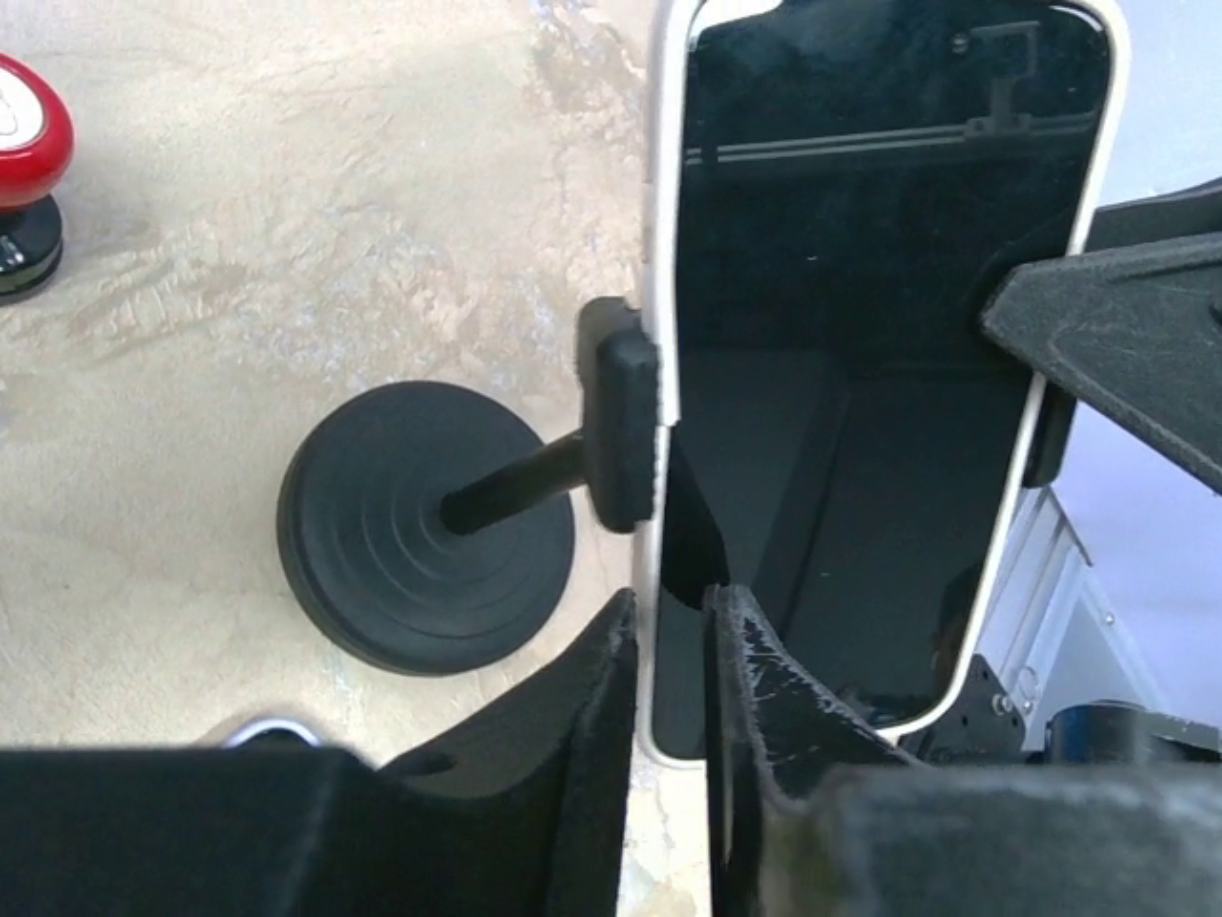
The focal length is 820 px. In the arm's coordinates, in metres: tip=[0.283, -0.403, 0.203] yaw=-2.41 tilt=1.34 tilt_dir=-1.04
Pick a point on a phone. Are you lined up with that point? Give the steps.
Phone: pixel (883, 132)
Spot straight below the gripper: (681, 607)
Error right in the image ~ -0.015 m (as if seen from straight overhead; perspective puts the point's pixel right of the landing spot)
Error up in the image ~ 0.054 m
Image right, in the arm's axes = (cos(yaw), sin(yaw)) = (cos(-2.41), sin(-2.41)) = (-0.744, -0.668)
Image up, in the arm's axes = (-sin(yaw), cos(yaw)) = (0.668, -0.744)
Move = error right * image right + error up * image up = -0.015 * (-0.744, -0.668) + 0.054 * (0.668, -0.744) = (0.047, -0.030) m
New position = tip + move = (0.283, -0.403) + (0.047, -0.030) = (0.330, -0.433) m
Length of the move = sqrt(0.047**2 + (-0.030)**2) = 0.056 m
Lined up (within 0.02 m)? 0.056 >= 0.02, so no
